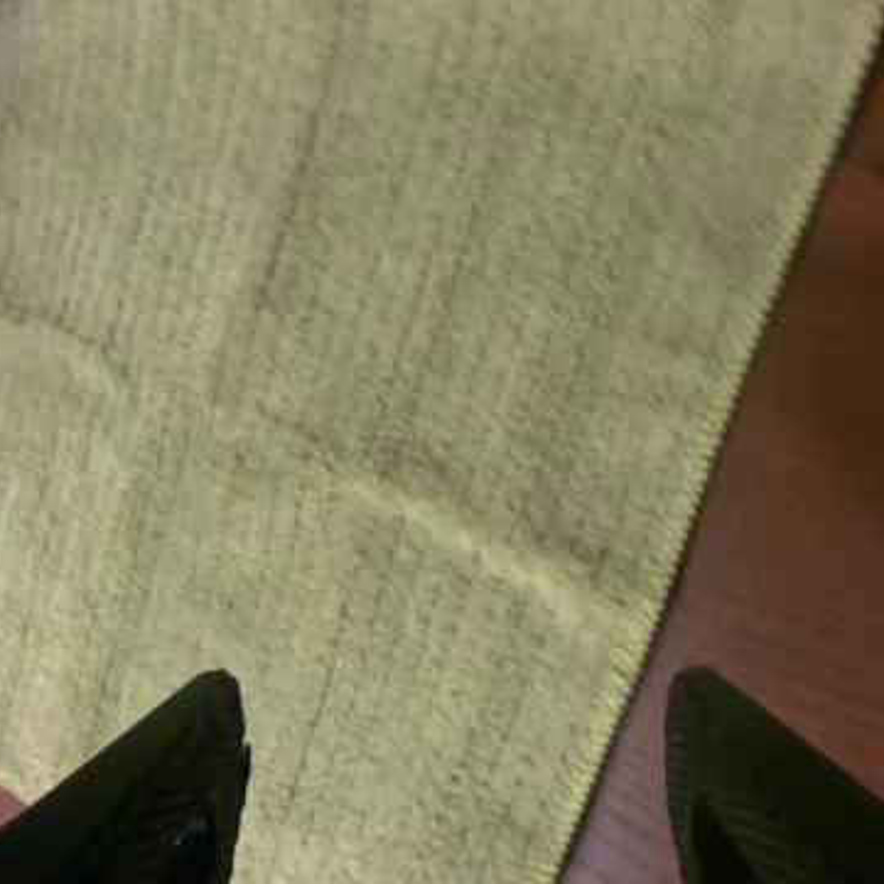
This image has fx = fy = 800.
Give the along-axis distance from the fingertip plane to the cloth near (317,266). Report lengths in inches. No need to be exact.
About 6 inches along the axis.
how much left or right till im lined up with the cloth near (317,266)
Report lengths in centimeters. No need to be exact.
Best guess: 4 centimeters left.
